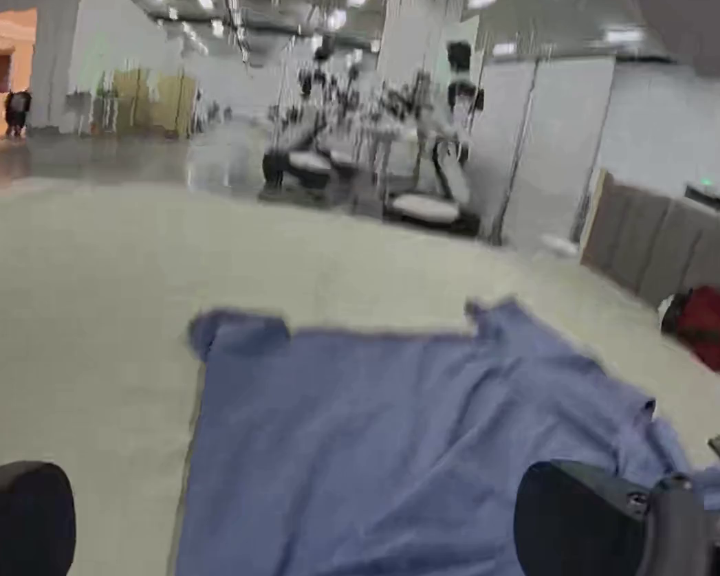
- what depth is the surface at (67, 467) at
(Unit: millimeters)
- around 211 mm
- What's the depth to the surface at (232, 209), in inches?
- around 37.9 in
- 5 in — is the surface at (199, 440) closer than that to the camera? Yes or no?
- no
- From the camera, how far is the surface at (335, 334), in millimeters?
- around 500 mm
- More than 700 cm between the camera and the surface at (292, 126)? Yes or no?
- no
